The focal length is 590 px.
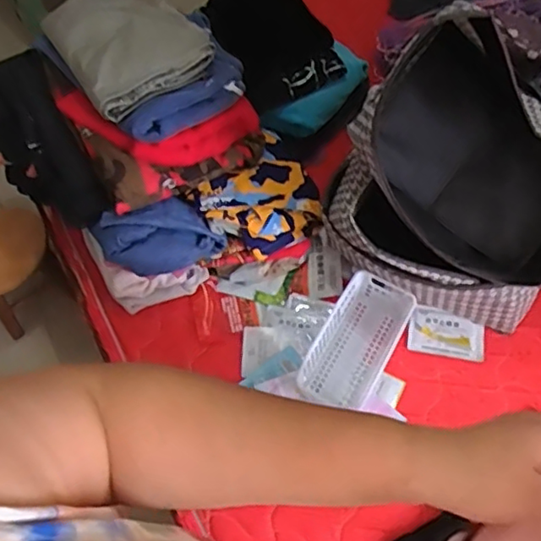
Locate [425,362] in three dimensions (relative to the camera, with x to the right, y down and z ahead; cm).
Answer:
(28.6, 16.7, 111.6)

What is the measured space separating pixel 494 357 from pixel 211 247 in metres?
0.563

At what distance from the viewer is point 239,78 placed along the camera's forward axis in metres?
1.097

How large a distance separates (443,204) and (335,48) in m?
0.442

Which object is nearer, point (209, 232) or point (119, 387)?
point (119, 387)

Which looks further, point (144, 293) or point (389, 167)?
point (144, 293)

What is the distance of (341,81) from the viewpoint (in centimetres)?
127.4

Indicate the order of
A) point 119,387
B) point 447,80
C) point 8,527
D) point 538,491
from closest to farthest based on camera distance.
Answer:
point 8,527, point 538,491, point 119,387, point 447,80

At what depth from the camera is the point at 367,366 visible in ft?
3.709

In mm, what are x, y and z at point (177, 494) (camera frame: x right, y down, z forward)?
(-61, 147, 402)

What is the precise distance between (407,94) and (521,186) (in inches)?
10.58

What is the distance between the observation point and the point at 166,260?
1119 millimetres

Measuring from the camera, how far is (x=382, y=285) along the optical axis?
117.0cm

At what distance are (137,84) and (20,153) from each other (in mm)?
341

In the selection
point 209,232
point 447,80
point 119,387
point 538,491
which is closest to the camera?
point 538,491

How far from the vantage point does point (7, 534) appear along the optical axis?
270 millimetres

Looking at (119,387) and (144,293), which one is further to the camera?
(144,293)

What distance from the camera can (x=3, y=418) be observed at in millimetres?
329

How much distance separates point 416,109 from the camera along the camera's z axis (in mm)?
1007

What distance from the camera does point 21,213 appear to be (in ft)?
4.893

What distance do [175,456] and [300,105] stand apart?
3.288 ft

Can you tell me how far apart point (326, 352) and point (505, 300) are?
329 mm

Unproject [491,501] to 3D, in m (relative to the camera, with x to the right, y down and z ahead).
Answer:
(0.129, 0.134, 0.362)
